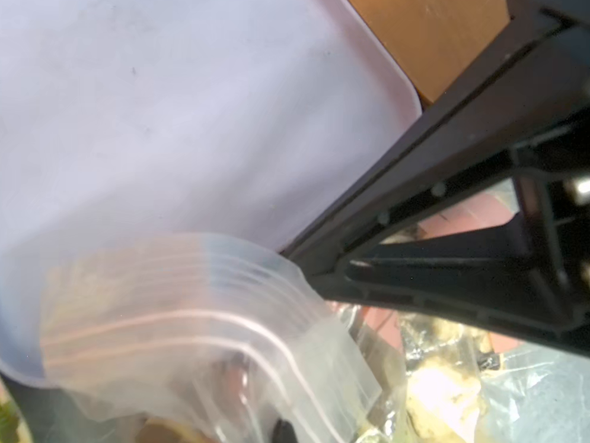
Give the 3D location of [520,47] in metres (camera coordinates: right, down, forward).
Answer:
(0.050, -0.036, 0.091)

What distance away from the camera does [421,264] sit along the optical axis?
0.358ft

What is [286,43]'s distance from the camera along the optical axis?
217 millimetres

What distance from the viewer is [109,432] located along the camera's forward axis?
15.7 centimetres

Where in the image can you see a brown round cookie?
[172,440]

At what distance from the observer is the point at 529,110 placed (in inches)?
2.98

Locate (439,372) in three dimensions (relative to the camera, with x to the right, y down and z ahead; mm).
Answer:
(55, 54, 157)

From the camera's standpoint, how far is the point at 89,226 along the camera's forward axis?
0.17 meters

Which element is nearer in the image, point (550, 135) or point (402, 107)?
point (550, 135)

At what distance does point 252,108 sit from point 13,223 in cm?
12.2

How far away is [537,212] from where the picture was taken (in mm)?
91

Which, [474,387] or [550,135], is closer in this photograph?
[550,135]

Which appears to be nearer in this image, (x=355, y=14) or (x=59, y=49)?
(x=59, y=49)

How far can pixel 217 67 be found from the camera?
0.21 metres

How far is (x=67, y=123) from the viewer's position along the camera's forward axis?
186mm

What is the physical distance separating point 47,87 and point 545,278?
8.55 inches

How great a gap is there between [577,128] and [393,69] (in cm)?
15.4

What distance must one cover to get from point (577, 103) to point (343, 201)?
0.184 ft
